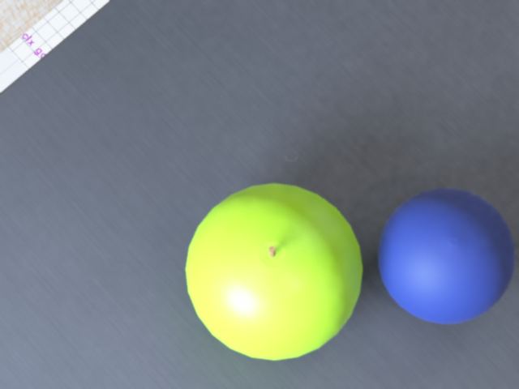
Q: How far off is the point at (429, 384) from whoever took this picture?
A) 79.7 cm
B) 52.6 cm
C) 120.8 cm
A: B)
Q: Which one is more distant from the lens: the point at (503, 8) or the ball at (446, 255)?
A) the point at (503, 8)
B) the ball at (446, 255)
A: A)
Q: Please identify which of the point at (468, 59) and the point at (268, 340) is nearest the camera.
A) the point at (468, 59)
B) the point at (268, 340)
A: B)
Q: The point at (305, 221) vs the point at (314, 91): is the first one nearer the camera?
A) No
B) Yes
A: B)
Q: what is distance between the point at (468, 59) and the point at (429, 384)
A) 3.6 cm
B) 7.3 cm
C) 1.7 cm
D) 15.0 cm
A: D)
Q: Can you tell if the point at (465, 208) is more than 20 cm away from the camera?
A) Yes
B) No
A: A)
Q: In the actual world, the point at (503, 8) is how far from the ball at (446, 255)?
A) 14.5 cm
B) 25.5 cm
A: A)
